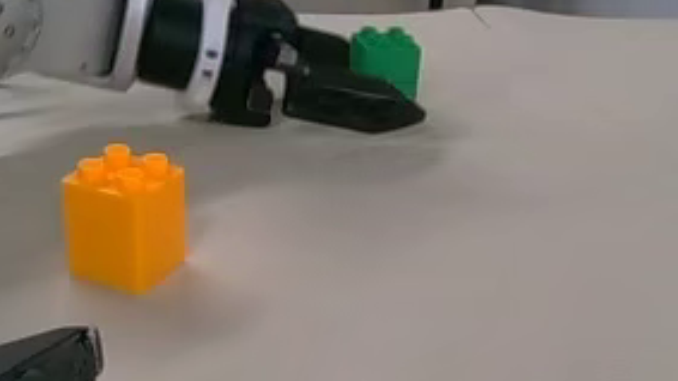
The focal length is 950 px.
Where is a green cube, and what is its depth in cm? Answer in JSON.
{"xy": [389, 63], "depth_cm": 52.3}
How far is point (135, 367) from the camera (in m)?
0.303
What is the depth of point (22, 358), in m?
0.086
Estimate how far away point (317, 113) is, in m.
0.491
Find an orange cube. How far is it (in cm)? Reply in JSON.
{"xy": [125, 214], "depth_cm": 32.7}
